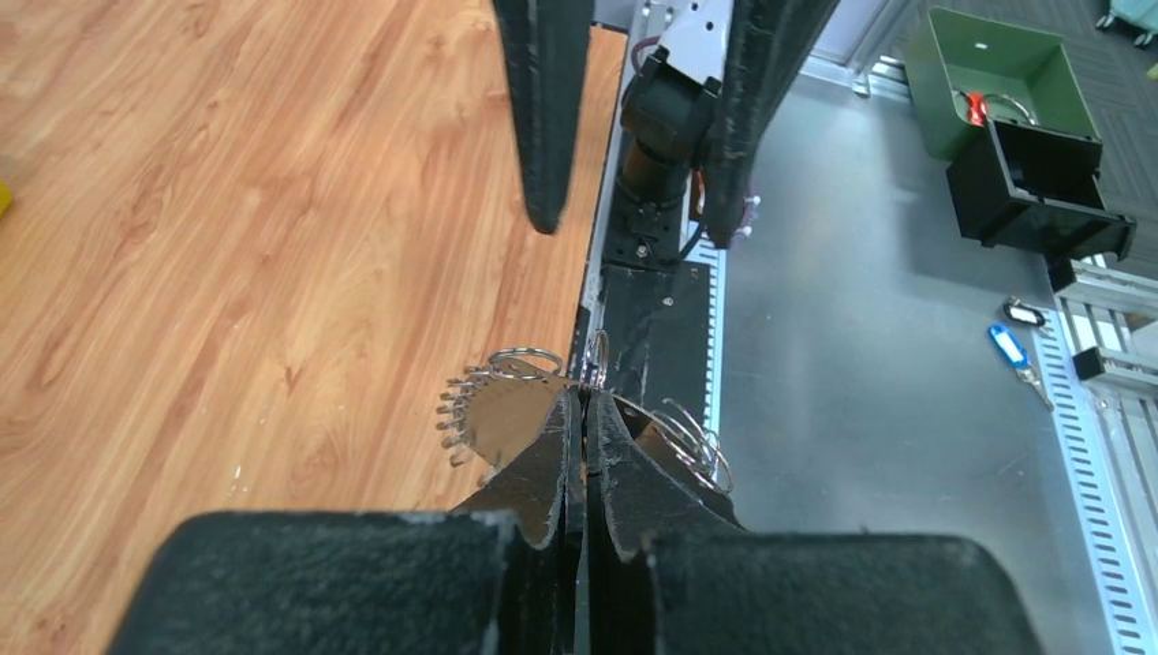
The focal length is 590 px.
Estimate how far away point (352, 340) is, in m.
0.46
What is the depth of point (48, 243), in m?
0.45
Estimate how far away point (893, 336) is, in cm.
56.8
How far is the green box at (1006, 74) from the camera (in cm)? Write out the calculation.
Physical size ≈ 21.0 cm
Edge pixels: (909, 88), (1070, 66)
Size in the image = √((1070 − 909)² + (88 − 66)²) = 162 px
Depth = focal length × physical size ÷ size in the image = 590 × 21.0 ÷ 162 = 76.5 cm
